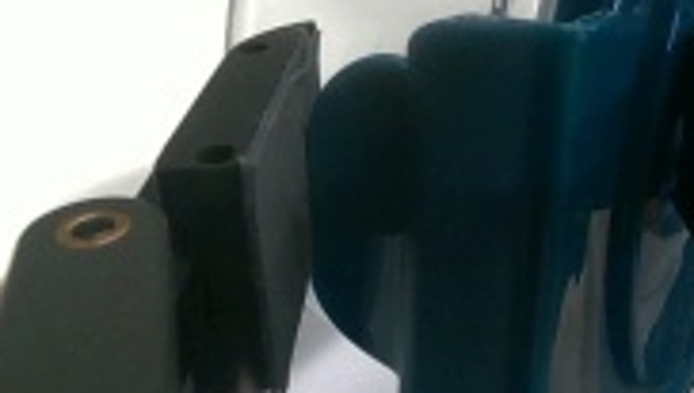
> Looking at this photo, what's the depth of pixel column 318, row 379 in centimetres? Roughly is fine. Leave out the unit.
43
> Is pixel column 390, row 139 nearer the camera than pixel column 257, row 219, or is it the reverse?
pixel column 257, row 219
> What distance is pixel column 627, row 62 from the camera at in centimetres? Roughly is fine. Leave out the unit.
9
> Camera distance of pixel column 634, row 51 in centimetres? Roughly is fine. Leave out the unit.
10
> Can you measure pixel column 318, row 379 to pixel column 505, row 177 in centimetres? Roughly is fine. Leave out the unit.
35
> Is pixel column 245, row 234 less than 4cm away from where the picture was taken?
no
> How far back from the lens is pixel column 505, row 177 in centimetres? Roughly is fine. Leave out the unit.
9
